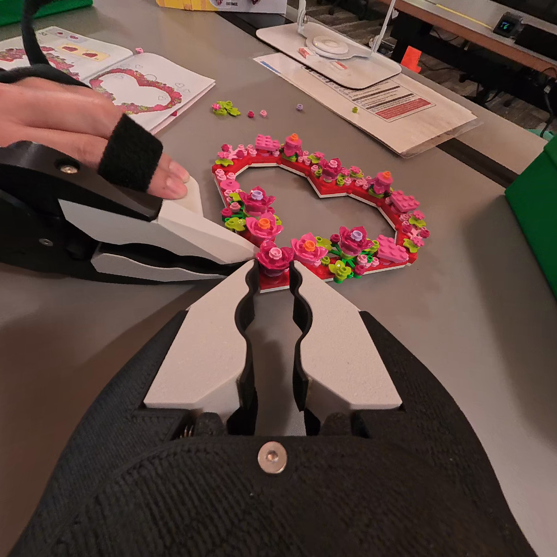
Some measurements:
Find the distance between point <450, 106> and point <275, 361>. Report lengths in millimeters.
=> 482 millimetres
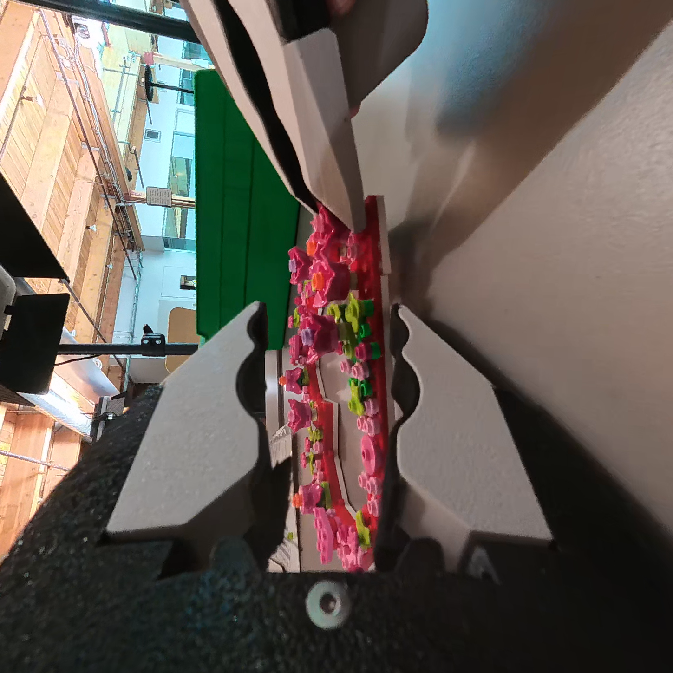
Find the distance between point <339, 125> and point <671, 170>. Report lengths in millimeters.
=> 84 millimetres
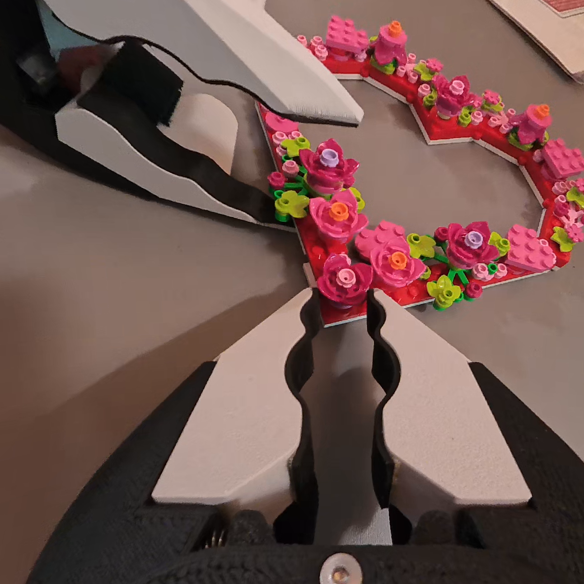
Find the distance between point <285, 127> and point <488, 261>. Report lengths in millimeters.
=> 116 millimetres
